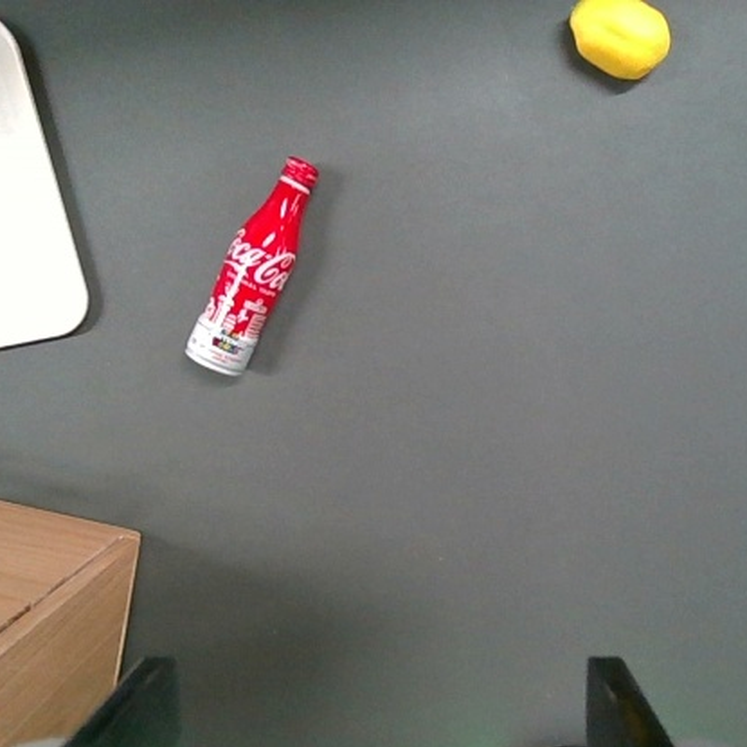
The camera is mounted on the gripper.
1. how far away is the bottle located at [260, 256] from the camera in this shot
roughly 562mm
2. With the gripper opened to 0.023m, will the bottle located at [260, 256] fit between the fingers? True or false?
false
